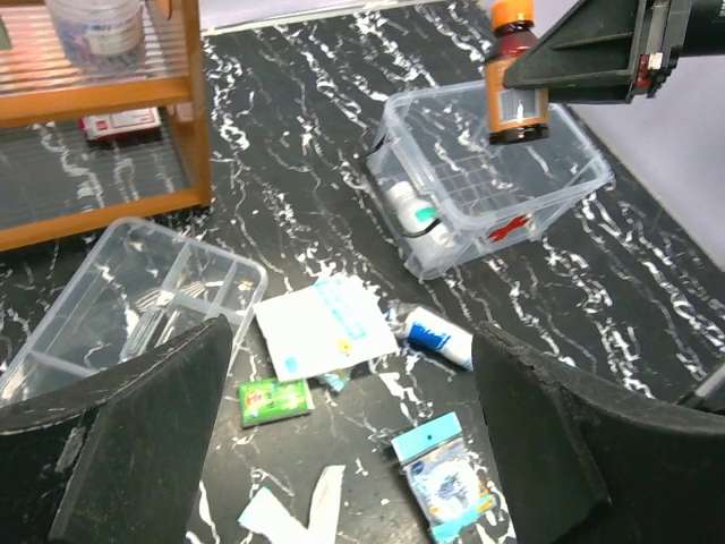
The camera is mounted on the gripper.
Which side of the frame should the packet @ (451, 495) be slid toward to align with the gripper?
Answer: left
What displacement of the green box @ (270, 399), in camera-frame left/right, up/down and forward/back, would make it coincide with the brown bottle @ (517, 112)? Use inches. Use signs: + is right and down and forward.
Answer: [7.5, -8.8, -2.4]
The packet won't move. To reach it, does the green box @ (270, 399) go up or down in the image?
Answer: down
